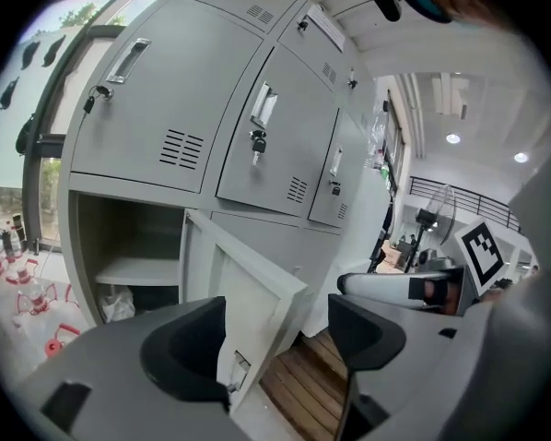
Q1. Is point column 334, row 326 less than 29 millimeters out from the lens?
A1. no

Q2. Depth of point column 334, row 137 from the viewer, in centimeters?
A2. 41.8 centimeters

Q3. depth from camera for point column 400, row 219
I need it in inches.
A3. 168.3 inches

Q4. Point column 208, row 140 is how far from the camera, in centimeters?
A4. 23.1 centimeters

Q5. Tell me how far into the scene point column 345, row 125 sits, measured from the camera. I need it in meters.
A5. 0.441 meters

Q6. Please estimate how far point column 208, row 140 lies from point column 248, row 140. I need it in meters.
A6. 0.077 meters

